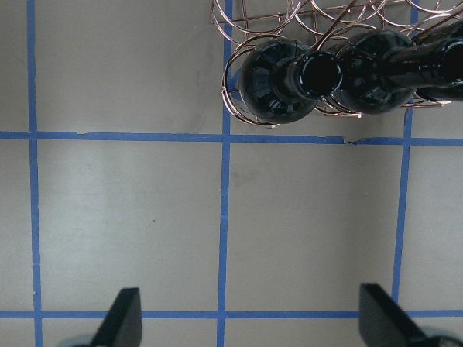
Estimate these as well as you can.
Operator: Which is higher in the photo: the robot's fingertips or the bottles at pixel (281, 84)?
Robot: the bottles at pixel (281, 84)
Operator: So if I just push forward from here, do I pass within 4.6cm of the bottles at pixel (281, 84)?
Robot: no
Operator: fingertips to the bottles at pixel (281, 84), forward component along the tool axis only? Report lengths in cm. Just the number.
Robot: 11.1
